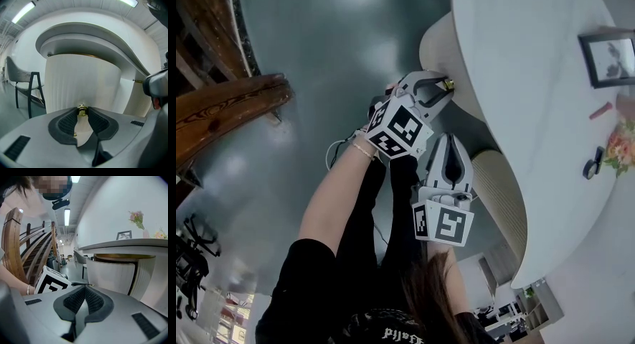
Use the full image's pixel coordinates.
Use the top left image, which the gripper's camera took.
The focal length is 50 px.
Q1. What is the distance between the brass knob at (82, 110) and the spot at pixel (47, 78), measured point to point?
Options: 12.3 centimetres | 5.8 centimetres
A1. 12.3 centimetres

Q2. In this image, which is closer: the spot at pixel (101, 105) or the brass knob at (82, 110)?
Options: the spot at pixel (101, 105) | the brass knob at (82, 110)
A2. the brass knob at (82, 110)

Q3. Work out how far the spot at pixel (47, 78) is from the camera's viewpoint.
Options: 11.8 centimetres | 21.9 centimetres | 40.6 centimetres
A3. 11.8 centimetres

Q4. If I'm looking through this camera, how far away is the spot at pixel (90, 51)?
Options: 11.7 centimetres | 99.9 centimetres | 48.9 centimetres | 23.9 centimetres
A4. 11.7 centimetres

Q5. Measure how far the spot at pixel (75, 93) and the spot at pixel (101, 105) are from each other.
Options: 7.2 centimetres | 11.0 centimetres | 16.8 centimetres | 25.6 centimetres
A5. 7.2 centimetres

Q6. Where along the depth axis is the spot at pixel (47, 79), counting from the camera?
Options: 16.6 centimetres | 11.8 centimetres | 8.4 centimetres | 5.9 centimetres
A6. 11.8 centimetres

